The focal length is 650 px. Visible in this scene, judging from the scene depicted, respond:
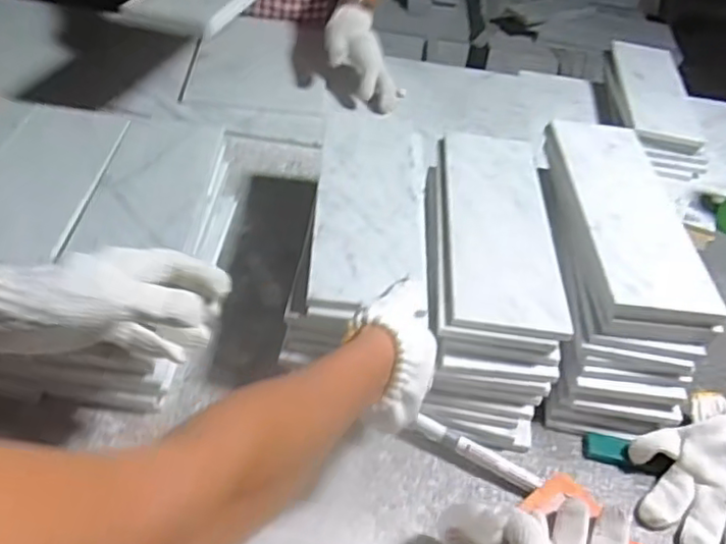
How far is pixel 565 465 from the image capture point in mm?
588

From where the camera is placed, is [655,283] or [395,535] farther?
[655,283]

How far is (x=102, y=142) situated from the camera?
0.688m

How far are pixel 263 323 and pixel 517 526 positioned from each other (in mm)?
331

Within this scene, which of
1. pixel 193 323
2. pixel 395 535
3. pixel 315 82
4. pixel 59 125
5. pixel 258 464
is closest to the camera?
pixel 258 464

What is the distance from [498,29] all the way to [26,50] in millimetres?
1546

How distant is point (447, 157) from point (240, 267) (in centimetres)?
26.0

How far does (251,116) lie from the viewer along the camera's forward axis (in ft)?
3.054

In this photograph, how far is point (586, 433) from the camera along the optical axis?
2.020 feet

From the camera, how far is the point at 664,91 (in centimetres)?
102.3

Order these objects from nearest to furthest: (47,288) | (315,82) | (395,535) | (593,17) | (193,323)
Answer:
(47,288)
(193,323)
(395,535)
(315,82)
(593,17)

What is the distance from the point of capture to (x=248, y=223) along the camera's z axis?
0.777 meters

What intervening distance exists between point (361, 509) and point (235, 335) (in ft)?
0.707

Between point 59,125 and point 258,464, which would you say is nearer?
point 258,464

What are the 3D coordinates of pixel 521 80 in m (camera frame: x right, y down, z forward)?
(0.274, -0.330, 1.126)

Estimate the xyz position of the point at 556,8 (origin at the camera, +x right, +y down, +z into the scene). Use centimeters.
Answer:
(59.6, -81.3, 201.1)

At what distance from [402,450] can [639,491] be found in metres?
0.214

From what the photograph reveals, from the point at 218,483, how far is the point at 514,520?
0.876 ft

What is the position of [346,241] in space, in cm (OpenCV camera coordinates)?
(-1.5, -2.7, 59.5)

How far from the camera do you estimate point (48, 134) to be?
2.254 ft

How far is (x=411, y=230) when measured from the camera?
24.35 inches

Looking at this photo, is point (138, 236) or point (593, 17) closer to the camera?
point (138, 236)

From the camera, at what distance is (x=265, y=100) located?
94.6 centimetres
